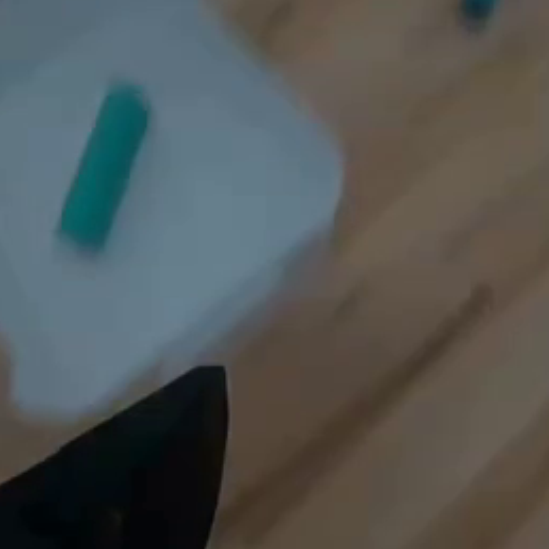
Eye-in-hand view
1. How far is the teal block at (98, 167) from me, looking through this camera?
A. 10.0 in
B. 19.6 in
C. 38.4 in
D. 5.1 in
A
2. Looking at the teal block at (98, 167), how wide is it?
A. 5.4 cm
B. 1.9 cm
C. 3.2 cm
B
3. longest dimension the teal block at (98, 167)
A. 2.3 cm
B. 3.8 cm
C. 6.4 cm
C
